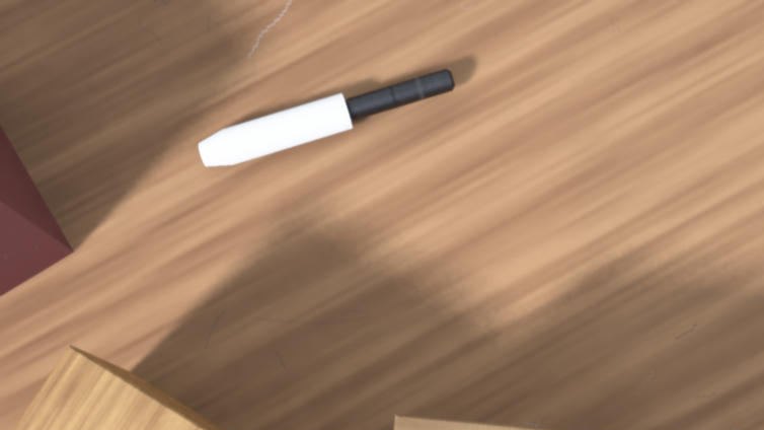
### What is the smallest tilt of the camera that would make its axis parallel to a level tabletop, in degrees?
76

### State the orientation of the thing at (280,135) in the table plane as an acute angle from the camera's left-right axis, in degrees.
17

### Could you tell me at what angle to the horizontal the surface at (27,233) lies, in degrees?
90

